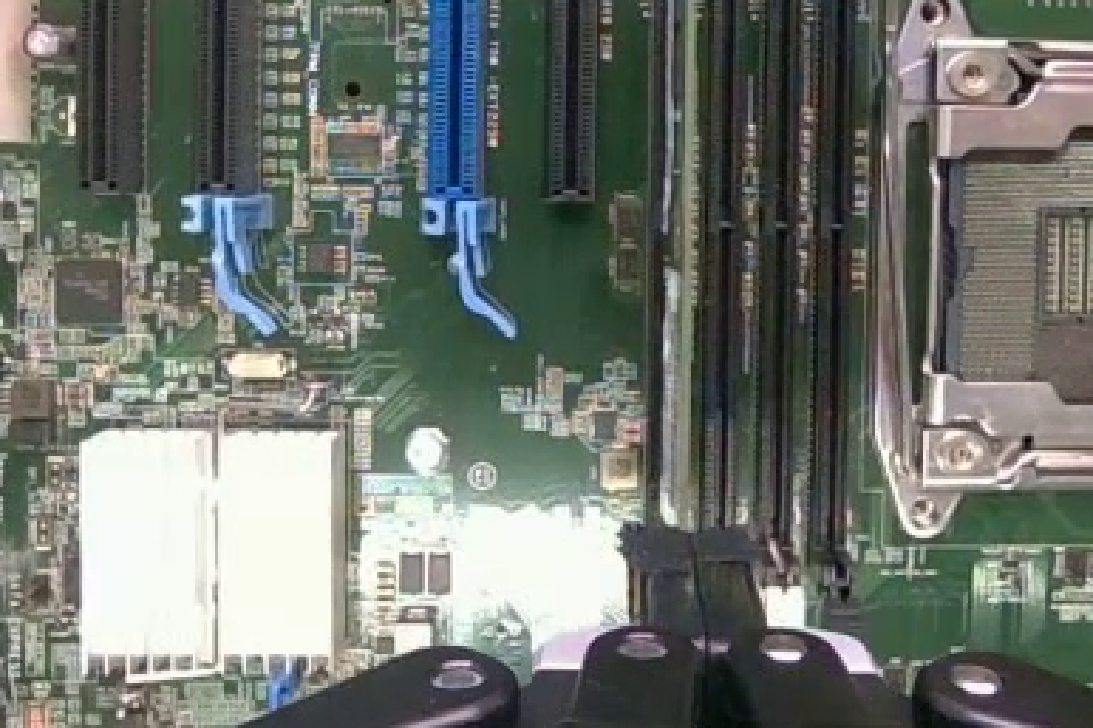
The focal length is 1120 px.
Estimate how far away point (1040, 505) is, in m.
0.213
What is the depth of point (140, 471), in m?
0.196
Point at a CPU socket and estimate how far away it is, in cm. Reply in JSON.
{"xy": [1083, 321], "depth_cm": 21.0}
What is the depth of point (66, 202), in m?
0.203
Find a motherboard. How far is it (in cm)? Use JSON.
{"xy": [536, 43], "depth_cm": 20.7}
